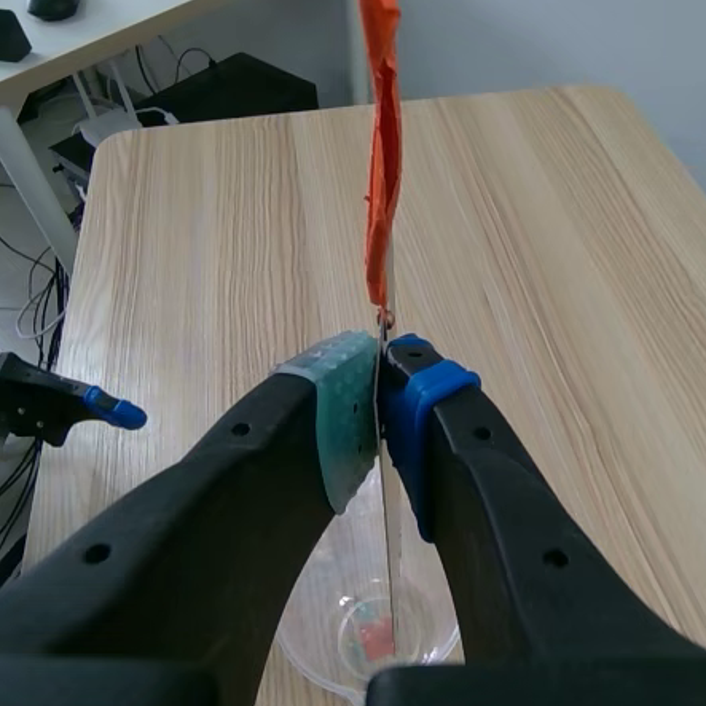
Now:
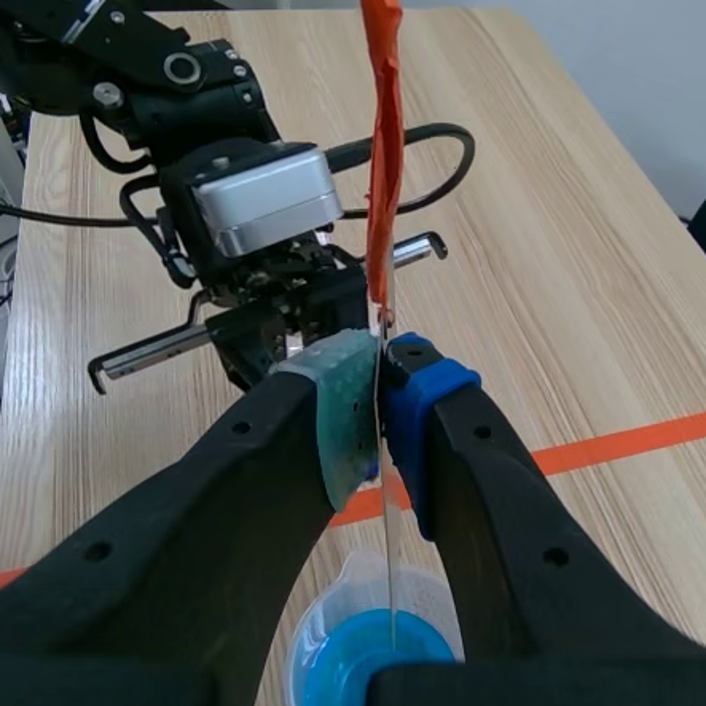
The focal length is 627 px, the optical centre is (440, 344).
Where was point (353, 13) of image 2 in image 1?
[429, 104]
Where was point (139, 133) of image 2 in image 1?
moved
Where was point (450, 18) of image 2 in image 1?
[540, 102]
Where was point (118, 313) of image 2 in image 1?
hidden
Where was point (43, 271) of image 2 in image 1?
[66, 469]
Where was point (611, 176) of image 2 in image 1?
out of view
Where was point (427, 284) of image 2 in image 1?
hidden
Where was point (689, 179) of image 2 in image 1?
out of view
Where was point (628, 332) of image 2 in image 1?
out of view
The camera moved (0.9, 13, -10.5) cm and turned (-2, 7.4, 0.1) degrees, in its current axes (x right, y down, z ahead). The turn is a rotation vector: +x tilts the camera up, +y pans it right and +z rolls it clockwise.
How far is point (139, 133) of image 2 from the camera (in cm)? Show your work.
Same point in image 1: it moved, so can't triangulate
Depth ~ 28.4 cm
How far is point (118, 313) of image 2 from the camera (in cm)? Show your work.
Same point in image 1: hidden, so can't triangulate
Depth ~ 47.7 cm
